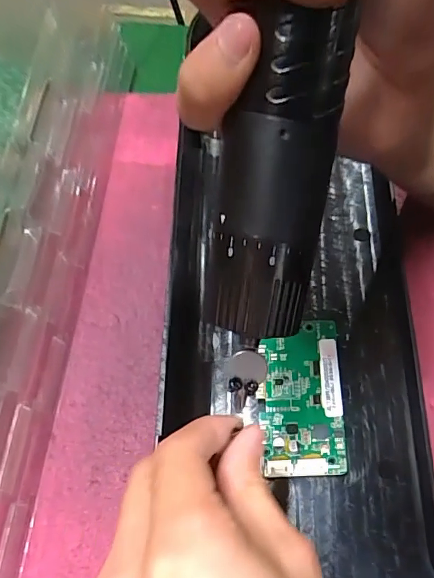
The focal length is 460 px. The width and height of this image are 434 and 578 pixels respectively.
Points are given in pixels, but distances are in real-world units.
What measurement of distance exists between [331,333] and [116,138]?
0.238 meters

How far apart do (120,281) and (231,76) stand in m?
0.210

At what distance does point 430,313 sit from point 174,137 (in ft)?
0.777

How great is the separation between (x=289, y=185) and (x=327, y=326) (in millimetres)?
141

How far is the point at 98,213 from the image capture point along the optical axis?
0.361 m

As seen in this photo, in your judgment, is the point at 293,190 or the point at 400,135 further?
the point at 400,135

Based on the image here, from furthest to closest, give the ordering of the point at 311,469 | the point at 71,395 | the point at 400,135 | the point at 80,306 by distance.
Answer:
the point at 80,306 > the point at 71,395 > the point at 311,469 > the point at 400,135

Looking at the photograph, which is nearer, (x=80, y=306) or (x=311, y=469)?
(x=311, y=469)

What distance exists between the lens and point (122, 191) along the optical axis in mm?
373

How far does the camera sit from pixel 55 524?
0.240m

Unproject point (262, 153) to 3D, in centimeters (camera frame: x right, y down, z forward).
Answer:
(1.6, -3.7, 14.7)

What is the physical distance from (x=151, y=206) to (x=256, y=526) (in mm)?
264

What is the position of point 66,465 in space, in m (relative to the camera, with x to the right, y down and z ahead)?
(-0.082, 0.102, 0.257)

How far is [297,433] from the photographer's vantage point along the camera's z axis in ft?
0.781

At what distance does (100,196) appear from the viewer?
1.204 feet

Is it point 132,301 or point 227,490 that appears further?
point 132,301

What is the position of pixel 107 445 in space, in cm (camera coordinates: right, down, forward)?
(-6.1, 9.2, 26.1)

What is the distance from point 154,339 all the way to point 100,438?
0.068m

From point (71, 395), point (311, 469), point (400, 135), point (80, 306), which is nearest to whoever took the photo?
point (400, 135)

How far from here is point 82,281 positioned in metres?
0.327

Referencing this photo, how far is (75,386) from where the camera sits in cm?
28.8

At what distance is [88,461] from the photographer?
0.256 m

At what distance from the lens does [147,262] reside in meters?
0.336
